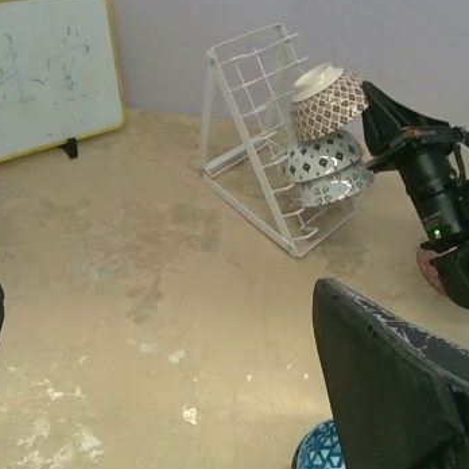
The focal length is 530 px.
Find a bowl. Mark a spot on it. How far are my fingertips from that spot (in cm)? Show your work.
Where the fingertips would meet: at (157, 290), depth ≈ 14.8 cm
Bowl: at (316, 158), depth ≈ 68.0 cm
Forward = object depth - fingertip depth = 68.0 - 14.8 = 53.2 cm
Right of the fingertips ≈ 17.7 cm
Down from the fingertips ≈ -8.2 cm
Total distance = √(forward² + right² + down²) = √(53.2² + 17.7² + (-8.2)²) = 56.7 cm
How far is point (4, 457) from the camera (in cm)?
50.5
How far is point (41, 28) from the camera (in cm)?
72.0
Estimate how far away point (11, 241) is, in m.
0.674
